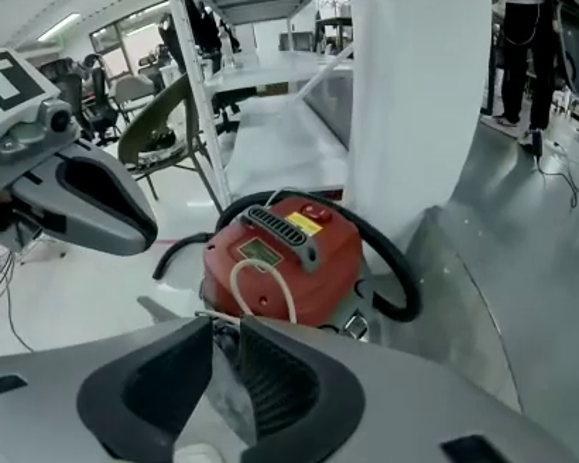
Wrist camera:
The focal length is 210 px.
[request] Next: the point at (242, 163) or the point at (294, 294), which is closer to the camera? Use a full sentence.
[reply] Comparing how far the point at (242, 163) and the point at (294, 294) are from the camera, the nearer is the point at (294, 294).
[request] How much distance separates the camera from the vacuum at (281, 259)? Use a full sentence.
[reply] The distance from the camera to the vacuum at (281, 259) is 330 mm.
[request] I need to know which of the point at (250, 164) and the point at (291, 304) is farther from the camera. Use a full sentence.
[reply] Seen from the camera, of the point at (250, 164) and the point at (291, 304) the further one is the point at (250, 164).
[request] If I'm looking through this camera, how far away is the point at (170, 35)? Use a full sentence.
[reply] The point at (170, 35) has a depth from the camera of 918 mm.
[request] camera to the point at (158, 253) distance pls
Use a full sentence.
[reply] The point at (158, 253) appears at a camera distance of 852 mm.
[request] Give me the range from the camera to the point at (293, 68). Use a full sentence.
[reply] The point at (293, 68) is at a depth of 643 mm.
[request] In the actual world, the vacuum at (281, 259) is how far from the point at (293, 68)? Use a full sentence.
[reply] The vacuum at (281, 259) and the point at (293, 68) are 685 mm apart.
